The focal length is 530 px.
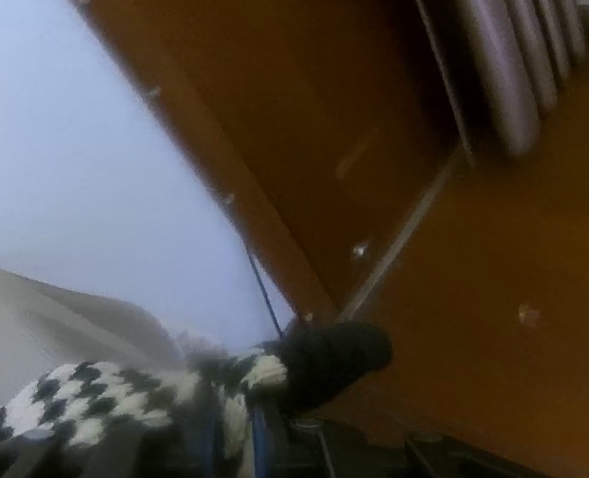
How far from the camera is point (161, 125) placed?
623mm

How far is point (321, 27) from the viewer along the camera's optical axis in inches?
29.82

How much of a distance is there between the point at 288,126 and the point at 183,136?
170mm

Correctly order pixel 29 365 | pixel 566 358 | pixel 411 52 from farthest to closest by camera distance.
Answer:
pixel 411 52, pixel 566 358, pixel 29 365

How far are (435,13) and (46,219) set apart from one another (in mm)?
671

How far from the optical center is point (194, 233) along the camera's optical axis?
0.688m

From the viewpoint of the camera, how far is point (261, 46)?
692 millimetres

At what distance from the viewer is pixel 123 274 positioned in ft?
2.056

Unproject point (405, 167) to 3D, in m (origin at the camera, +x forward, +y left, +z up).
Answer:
(0.952, -0.200, 0.129)

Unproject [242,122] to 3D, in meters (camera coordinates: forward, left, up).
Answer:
(0.694, 0.066, 0.153)

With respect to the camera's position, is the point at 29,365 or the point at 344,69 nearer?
the point at 29,365

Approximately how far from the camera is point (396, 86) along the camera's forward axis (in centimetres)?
89.8

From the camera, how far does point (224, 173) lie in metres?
0.689

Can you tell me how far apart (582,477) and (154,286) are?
0.585 meters

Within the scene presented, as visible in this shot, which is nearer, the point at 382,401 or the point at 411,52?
the point at 382,401

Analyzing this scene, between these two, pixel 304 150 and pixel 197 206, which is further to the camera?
pixel 304 150

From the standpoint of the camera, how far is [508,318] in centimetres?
74.0

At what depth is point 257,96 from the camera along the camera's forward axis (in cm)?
70.4

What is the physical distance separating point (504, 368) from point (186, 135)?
519 mm

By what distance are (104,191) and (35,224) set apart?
9.1 cm

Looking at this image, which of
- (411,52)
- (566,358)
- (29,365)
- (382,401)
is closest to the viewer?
(29,365)

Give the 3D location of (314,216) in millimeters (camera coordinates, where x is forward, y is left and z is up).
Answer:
(814, -31, 34)

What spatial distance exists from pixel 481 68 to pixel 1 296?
819 mm
